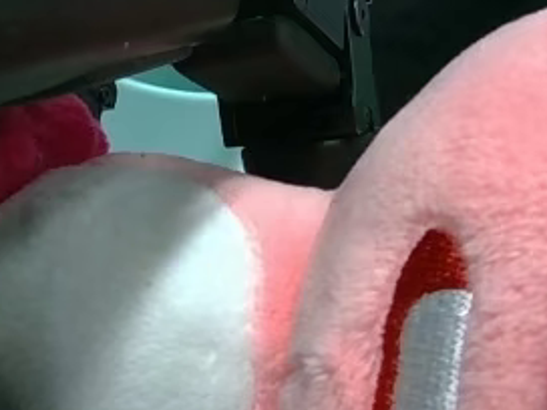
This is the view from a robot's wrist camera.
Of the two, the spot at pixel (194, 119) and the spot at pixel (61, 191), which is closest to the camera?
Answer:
spot at pixel (61, 191)
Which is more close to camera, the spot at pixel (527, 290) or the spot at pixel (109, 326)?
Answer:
spot at pixel (527, 290)
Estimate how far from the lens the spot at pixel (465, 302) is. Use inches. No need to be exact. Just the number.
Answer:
3
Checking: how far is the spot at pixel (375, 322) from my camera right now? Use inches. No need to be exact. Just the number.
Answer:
3
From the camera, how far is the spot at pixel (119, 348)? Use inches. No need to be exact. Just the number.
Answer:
4
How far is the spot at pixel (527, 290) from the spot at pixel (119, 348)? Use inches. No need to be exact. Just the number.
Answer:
2
